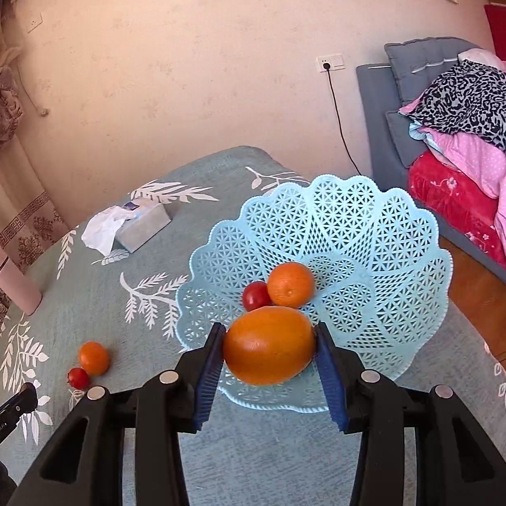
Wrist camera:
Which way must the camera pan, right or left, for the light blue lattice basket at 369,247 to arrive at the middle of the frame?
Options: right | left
right
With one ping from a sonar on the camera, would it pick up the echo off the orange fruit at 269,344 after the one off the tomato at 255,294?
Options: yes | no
no
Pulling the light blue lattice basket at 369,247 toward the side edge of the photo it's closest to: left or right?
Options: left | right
right
